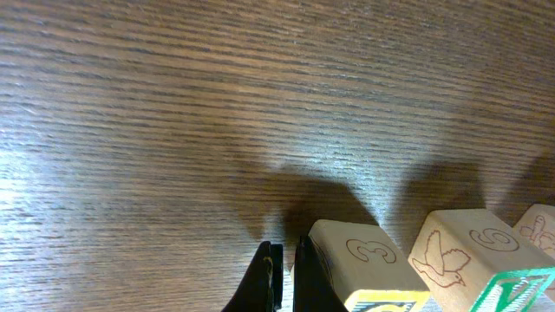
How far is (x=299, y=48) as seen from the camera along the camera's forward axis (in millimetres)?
72

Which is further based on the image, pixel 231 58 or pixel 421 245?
pixel 421 245

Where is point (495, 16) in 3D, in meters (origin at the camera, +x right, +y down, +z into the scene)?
(0.062, -0.040, 0.080)

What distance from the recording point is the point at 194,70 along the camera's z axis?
0.070 meters

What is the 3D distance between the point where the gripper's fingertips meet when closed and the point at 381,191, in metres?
0.044

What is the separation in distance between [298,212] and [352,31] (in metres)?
0.059

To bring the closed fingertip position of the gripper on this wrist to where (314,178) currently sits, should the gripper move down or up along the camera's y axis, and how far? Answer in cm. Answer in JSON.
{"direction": "up", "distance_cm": 2.6}

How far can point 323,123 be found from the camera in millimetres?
84

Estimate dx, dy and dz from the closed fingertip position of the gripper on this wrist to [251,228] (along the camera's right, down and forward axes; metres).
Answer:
(-0.008, -0.009, 0.001)

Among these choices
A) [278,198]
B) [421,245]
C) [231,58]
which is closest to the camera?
[231,58]

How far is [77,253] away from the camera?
0.284 ft

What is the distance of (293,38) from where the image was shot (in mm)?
71

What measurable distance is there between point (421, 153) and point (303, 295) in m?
0.065

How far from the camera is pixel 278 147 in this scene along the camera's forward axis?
0.085 meters

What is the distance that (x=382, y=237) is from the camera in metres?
0.100

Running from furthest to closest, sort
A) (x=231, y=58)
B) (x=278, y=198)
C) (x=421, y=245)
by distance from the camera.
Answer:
(x=421, y=245)
(x=278, y=198)
(x=231, y=58)

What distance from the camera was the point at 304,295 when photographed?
0.205ft

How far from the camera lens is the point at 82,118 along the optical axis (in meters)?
0.069

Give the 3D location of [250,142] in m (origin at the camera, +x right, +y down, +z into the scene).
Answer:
(-0.008, -0.004, 0.082)

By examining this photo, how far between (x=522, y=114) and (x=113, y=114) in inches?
5.17

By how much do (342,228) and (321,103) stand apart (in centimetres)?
4.6

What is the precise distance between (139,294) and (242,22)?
97 millimetres

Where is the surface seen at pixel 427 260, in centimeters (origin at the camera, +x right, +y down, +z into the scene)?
(6.0, 4.2, 11.2)

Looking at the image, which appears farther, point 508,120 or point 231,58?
point 508,120

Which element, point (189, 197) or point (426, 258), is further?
point (426, 258)

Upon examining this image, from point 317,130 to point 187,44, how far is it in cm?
4.2

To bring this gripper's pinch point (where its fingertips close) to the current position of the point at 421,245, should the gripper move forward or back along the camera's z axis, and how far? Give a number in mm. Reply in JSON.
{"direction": "forward", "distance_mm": 20}
